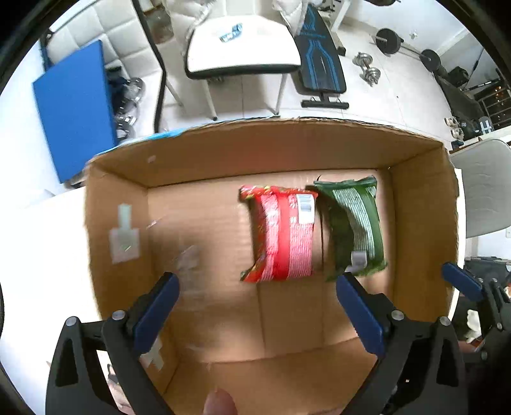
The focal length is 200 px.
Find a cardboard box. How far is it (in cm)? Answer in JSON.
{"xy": [281, 346], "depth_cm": 21.5}
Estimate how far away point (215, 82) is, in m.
0.892
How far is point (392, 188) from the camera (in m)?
0.219
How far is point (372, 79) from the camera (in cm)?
93.6
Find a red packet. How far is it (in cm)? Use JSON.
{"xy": [284, 214], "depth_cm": 18.4}
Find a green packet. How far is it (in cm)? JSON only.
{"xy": [355, 231], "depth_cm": 17.3}
